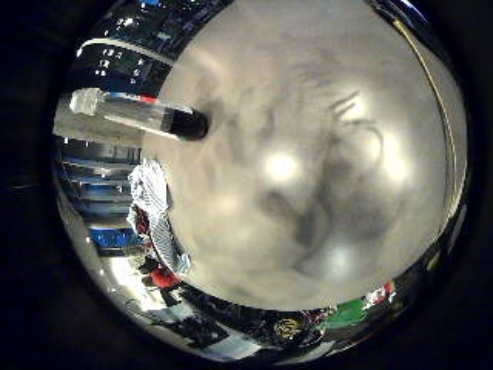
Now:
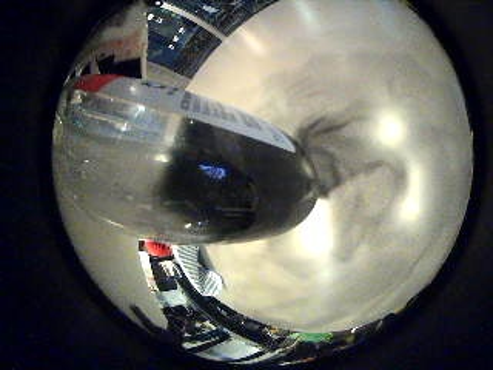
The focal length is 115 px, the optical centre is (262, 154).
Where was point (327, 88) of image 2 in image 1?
[202, 88]
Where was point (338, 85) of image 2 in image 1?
[206, 83]
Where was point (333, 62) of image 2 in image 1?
[208, 70]
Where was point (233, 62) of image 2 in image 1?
[171, 90]
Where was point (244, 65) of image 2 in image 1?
[175, 91]
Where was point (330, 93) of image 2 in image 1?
[203, 89]
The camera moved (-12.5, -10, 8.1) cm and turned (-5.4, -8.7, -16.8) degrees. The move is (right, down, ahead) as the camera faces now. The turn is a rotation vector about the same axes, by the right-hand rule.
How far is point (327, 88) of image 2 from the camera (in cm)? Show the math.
In image 1: (202, 88)
Lens distortion: too large to triangulate
Depth: about 11.6 cm
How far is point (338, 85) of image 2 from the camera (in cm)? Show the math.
In image 1: (206, 83)
Lens distortion: too large to triangulate
Depth: about 10.8 cm
